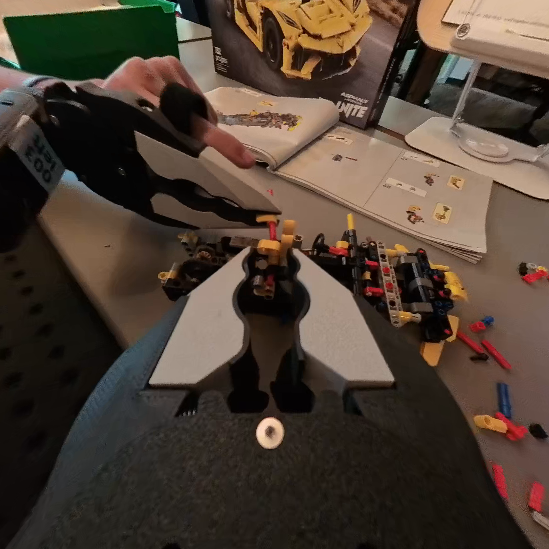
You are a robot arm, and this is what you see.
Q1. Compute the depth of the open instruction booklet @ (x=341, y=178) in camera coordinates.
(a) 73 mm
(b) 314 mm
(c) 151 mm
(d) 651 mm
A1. (b)

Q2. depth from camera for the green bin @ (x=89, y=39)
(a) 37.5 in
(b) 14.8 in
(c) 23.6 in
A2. (b)

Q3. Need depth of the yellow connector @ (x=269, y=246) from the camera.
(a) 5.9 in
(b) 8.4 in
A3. (a)

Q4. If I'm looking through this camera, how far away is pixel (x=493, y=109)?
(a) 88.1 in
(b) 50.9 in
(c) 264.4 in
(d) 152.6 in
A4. (a)

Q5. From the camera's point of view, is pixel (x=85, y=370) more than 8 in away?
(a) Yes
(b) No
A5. (b)

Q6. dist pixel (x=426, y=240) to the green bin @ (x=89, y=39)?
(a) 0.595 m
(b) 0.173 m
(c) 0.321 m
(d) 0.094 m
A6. (a)

